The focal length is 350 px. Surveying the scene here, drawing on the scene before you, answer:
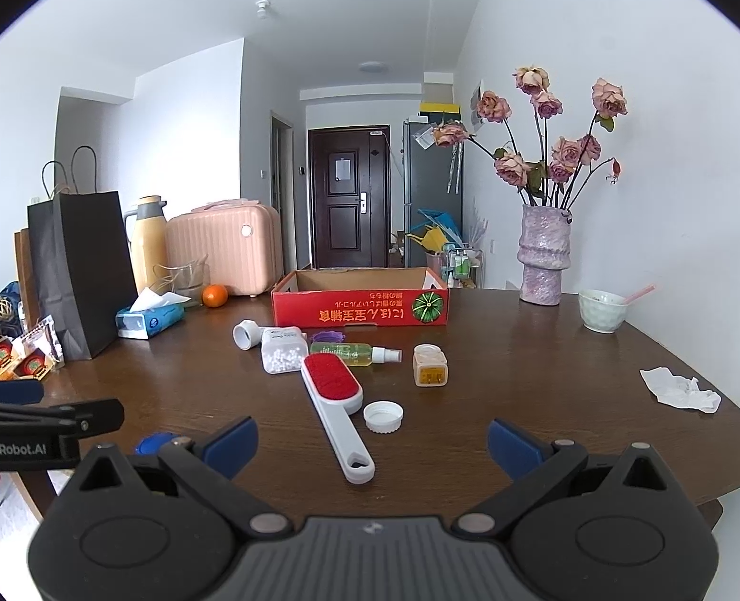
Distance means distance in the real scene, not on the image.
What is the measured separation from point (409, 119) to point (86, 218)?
3150 millimetres

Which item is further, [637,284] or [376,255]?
[376,255]

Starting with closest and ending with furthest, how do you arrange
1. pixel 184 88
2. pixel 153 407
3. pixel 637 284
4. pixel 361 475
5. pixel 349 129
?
pixel 361 475
pixel 153 407
pixel 637 284
pixel 184 88
pixel 349 129

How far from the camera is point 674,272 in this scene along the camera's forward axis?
0.512 metres

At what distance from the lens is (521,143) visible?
1.452 meters

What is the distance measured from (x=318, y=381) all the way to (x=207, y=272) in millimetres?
618

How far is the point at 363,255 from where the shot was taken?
17.175 ft

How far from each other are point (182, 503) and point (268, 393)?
1.293 ft

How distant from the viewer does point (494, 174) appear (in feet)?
6.734

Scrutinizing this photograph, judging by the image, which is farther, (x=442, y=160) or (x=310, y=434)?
(x=442, y=160)

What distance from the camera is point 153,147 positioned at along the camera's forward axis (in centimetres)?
282.6

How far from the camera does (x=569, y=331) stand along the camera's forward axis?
620mm

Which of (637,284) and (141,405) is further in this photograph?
(637,284)

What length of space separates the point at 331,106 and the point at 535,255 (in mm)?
4814

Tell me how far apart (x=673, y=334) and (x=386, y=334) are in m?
0.590

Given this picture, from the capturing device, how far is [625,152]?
0.649m

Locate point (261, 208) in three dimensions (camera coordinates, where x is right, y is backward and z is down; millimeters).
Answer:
(-270, -837, -234)

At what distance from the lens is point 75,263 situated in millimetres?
492

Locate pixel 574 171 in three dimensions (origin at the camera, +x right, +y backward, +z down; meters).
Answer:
(0.430, -0.627, -0.285)

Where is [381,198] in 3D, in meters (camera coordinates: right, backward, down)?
(0.161, -4.983, -1.474)

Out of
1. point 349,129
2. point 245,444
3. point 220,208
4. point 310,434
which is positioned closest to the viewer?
point 245,444

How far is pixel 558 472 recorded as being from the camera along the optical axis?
0.066 m

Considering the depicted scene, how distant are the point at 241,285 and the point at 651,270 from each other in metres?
0.988
